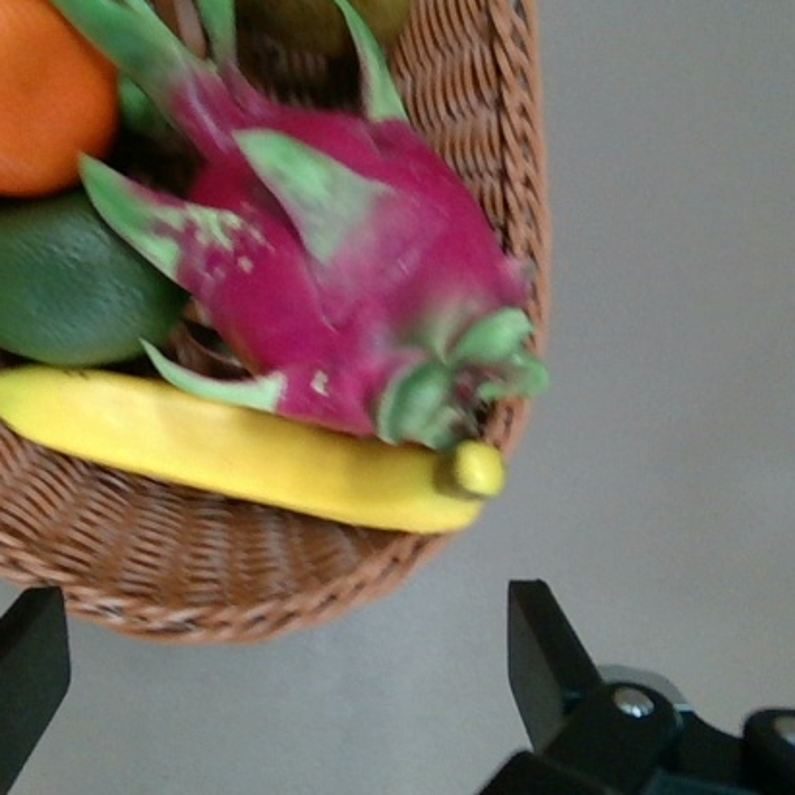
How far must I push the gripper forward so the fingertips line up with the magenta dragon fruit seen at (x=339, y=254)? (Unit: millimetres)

58

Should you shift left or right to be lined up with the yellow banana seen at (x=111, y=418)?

left

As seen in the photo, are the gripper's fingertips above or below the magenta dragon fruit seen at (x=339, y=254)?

below

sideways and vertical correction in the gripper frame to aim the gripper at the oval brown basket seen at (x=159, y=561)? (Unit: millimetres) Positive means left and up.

58, -45

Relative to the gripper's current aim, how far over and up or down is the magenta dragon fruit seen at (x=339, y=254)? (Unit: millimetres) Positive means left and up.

-12, 76

